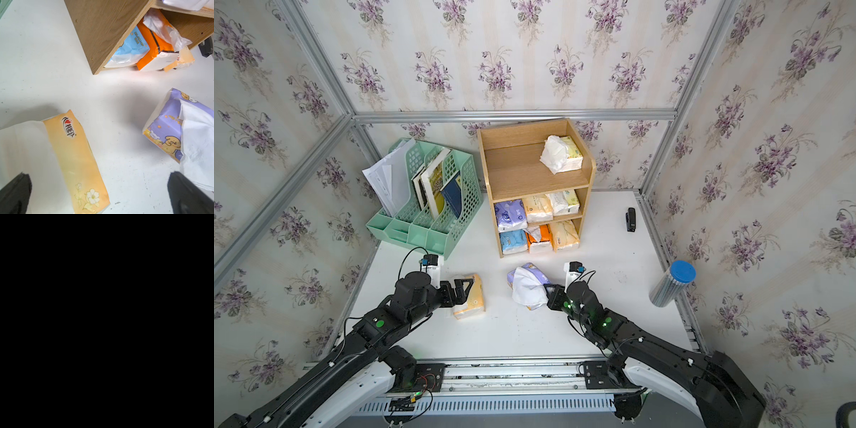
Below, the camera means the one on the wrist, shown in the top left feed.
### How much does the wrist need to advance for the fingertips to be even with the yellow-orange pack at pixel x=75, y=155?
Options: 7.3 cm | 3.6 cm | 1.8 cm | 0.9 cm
7.3 cm

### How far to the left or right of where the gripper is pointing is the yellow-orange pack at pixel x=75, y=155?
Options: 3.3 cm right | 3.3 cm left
3.3 cm left

